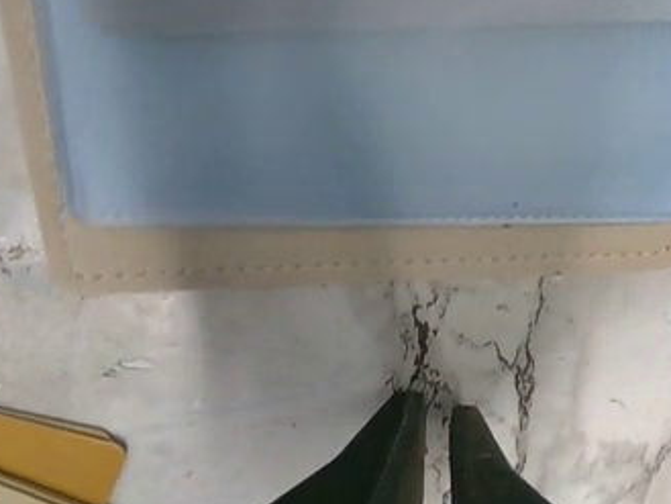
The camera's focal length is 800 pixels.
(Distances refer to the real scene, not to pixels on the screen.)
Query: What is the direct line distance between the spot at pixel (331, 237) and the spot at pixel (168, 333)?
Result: 3 centimetres
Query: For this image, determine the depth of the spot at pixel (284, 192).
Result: 12 centimetres
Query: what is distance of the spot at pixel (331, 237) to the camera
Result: 13 centimetres
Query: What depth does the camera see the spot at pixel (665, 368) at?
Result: 15 centimetres
